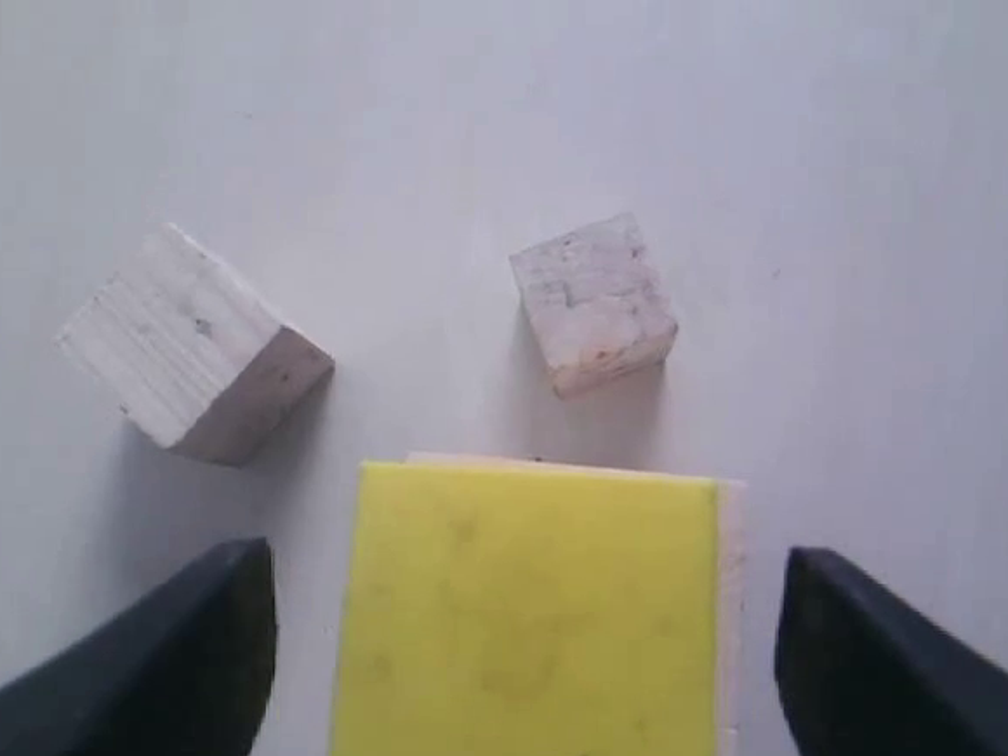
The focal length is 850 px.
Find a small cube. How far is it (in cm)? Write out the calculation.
Pixel: (207, 372)
Opposite edges: (112, 280), (272, 427)
Apparent size = √((272 − 112)² + (427 − 280)²) = 217 px
Actual size ≈ 6.5 cm
Distance = focal length × actual size / apparent size = 850 × 6.5 / 217 = 25.5 cm
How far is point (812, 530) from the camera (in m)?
0.268
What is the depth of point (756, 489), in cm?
27.2
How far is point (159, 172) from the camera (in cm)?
31.3
